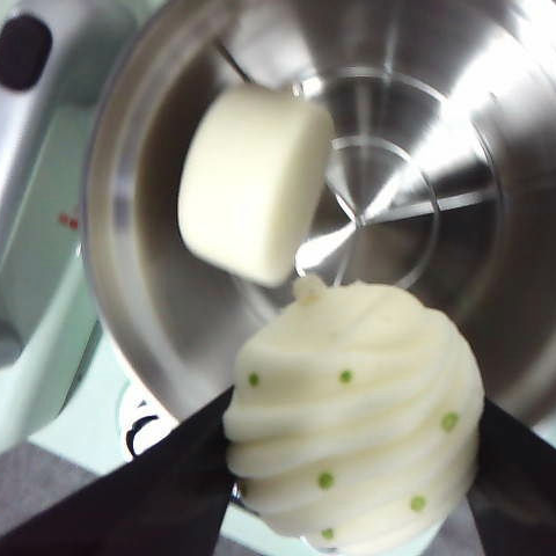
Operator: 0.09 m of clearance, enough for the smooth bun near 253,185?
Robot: Yes
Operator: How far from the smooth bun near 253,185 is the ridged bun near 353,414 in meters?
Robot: It comes to 0.086 m.
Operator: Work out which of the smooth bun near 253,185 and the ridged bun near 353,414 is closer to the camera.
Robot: Going with the ridged bun.
